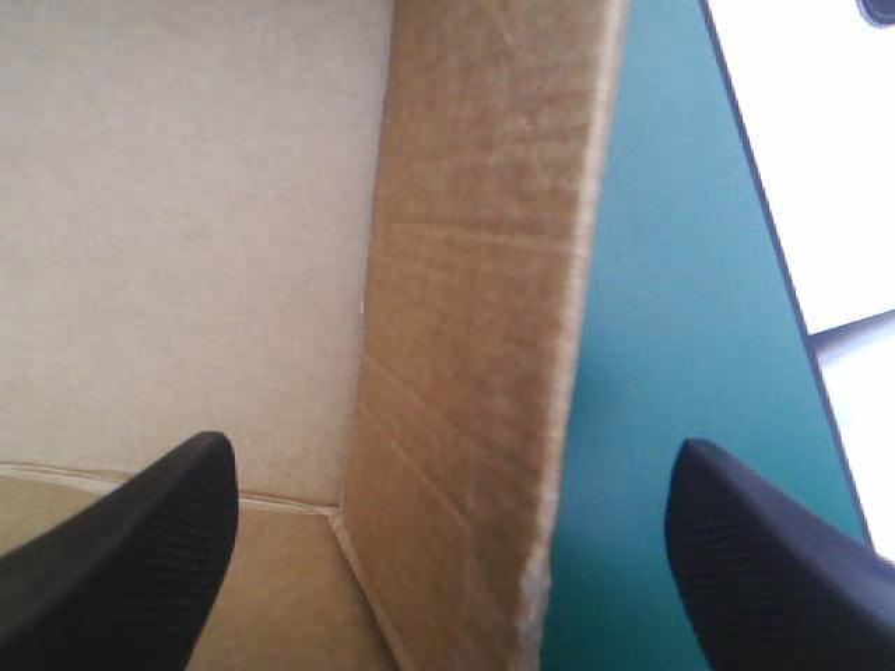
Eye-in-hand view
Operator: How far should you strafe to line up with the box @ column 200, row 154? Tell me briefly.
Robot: Around 71 millimeters to the left.
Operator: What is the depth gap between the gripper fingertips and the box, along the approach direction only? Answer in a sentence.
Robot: The box is 96 millimeters ahead.
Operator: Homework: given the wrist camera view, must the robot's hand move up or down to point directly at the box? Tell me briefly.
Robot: Up, as the camera sees it.
